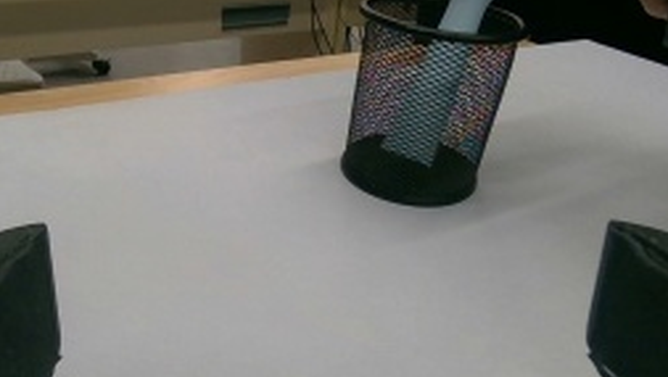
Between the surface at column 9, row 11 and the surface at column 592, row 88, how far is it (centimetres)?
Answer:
122.3 cm
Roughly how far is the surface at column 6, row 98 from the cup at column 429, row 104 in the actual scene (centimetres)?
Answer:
34.3 cm
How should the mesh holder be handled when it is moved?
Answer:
It should be gripped gently and kept upright so that its contents do not fall out.
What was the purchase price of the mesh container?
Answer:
The photo cannot show that.
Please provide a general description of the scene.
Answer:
A black mesh container stands on a pale tabletop with a light wood-coloured edge, and a light blue object is resting inside it. Two dark gripper fingers are visible at the left and right edges of the view. Part of the room can be seen in the background beyond the table.
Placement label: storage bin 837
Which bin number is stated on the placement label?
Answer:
The placement label states bin number 837.
